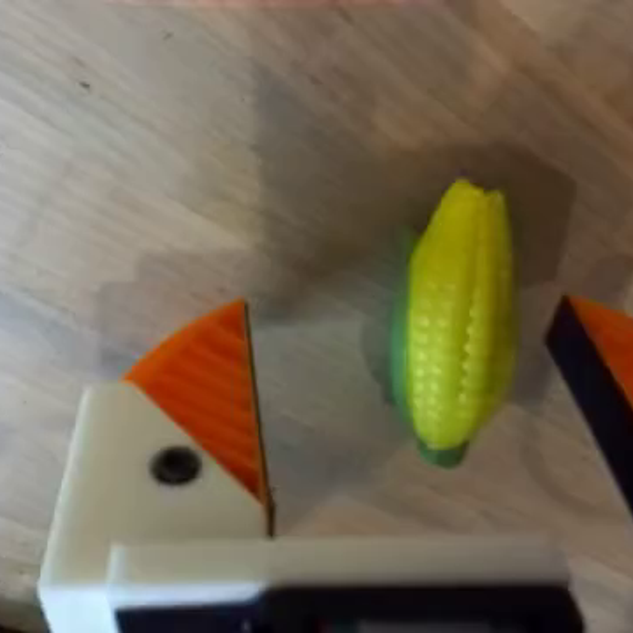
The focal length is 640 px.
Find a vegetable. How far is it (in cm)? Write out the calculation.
Pixel: (458, 320)
Endpoints: (391, 318), (517, 328)
Span in pixels = √((517 - 391)² + (328 - 318)²) = 126 px
Actual span ≈ 3.7 cm
Depth = focal length × actual span / span in pixels = 640 × 3.7 / 126 = 18.8 cm
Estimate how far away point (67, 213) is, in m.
0.188
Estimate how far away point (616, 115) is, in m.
0.197
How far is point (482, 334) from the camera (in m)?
0.187
